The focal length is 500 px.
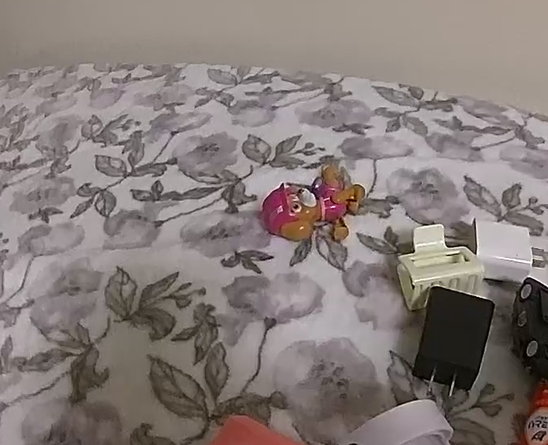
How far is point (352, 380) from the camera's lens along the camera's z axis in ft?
0.919

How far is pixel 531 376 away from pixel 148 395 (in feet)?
0.775

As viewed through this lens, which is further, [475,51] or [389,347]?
[475,51]

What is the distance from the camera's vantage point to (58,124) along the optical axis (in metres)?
0.568

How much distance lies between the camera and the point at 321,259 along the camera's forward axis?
0.356 meters

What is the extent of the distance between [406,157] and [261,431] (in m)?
0.282

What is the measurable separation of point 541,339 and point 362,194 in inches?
6.72

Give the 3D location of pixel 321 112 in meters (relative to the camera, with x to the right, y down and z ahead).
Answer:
(0.047, -0.115, 0.512)

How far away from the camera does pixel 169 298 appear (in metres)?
0.338

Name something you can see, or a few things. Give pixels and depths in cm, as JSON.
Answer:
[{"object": "pink toy pup", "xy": [308, 206], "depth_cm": 36.1}]

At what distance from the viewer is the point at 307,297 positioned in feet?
1.084

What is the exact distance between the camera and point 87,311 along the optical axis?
0.339 meters

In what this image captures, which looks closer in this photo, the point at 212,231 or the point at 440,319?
the point at 440,319

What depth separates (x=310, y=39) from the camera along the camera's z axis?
1.914ft

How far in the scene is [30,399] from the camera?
0.287 meters

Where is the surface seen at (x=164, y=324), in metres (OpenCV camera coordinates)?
(-0.073, 0.066, 0.324)

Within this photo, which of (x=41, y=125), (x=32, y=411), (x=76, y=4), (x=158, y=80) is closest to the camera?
(x=32, y=411)

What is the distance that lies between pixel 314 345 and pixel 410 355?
0.060m
